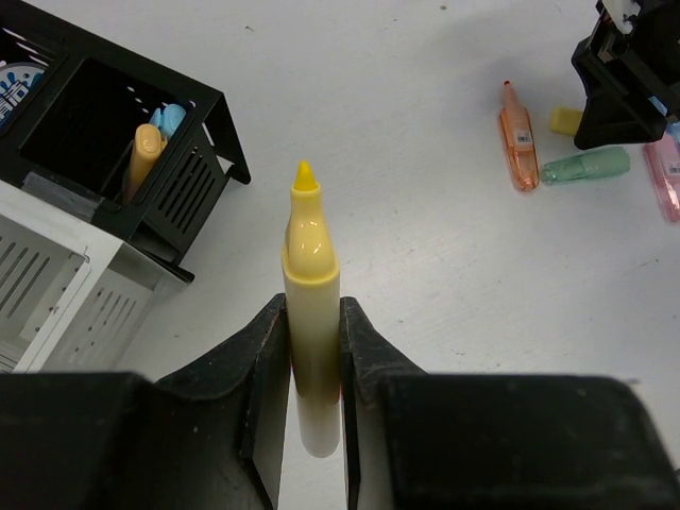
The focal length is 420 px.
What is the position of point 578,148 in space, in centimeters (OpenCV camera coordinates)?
(23.4, -10.5, 39.3)

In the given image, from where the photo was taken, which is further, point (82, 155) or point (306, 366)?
point (82, 155)

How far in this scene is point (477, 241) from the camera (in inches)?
14.87

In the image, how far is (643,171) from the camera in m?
0.404

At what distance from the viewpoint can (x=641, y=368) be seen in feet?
1.169

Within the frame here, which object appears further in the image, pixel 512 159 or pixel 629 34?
pixel 512 159

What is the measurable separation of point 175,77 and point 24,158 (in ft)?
0.325

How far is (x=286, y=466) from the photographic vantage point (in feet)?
0.279

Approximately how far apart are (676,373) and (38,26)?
1.807 ft

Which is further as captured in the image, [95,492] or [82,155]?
[82,155]

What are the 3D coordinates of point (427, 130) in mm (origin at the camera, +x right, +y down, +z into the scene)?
(93, -125, 403)

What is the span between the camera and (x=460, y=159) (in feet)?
1.303

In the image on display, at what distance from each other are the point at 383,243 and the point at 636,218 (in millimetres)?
246

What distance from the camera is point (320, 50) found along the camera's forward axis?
0.419 meters

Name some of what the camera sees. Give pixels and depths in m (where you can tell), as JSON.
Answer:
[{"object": "orange highlighter", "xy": [143, 149], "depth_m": 0.241}, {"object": "blue-white tub", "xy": [11, 90]}, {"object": "white container", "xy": [65, 287]}, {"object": "uncapped yellow highlighter", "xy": [310, 254], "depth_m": 0.102}]

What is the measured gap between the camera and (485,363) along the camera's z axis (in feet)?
1.153

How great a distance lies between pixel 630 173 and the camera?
40.2 centimetres
